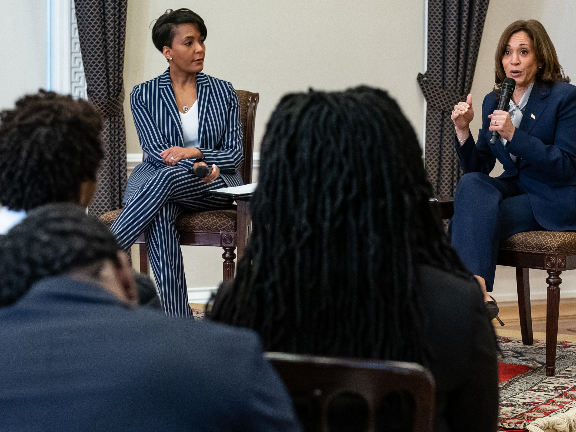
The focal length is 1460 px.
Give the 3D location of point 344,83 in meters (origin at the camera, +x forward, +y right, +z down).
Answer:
(8.41, 0.33, -0.77)

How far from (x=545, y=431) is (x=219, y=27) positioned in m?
4.22

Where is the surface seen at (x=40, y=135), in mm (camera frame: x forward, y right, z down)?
(2698, -457, -149)

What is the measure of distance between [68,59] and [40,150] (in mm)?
4683

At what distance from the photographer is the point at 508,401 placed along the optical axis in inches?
180

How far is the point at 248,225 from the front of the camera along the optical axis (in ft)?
18.2

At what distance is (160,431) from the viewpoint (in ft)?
4.22

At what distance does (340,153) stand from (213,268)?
20.4ft

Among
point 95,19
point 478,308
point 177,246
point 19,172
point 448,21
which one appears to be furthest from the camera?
point 448,21

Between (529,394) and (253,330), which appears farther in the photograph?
(529,394)

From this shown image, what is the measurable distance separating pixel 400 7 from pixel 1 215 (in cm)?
615

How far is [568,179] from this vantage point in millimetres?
5533

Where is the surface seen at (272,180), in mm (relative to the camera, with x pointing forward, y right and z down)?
(1917, -20, -46)

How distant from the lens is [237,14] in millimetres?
7897

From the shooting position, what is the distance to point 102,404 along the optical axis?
1263 millimetres

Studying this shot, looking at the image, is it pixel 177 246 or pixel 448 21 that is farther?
pixel 448 21

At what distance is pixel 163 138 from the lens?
6.06 m

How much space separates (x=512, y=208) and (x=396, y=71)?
3.21 meters

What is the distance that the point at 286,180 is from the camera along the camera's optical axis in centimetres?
190

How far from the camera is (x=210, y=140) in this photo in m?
6.15

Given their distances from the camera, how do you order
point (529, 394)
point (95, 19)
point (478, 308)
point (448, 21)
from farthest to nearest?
1. point (448, 21)
2. point (95, 19)
3. point (529, 394)
4. point (478, 308)

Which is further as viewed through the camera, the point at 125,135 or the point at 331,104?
the point at 125,135

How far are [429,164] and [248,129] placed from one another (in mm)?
2050
